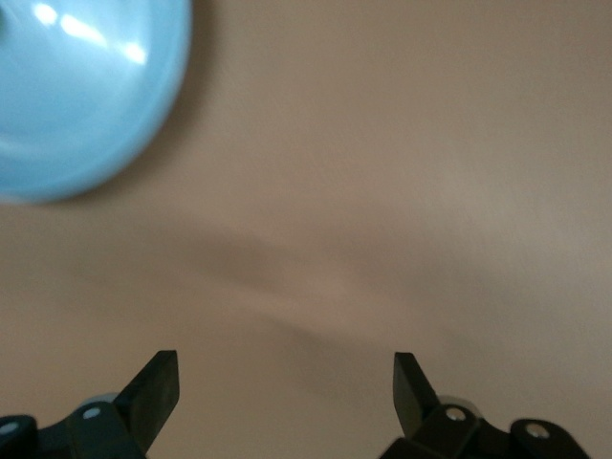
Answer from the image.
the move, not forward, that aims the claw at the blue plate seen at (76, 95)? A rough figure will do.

In its own frame, the gripper should go toward the blue plate seen at (76, 95) by 118 millimetres to the left and 135 millimetres up.

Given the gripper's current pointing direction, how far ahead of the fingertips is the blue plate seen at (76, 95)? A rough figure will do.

Looking down the gripper's axis, the fingertips are behind the blue plate seen at (76, 95) by 51 millimetres.

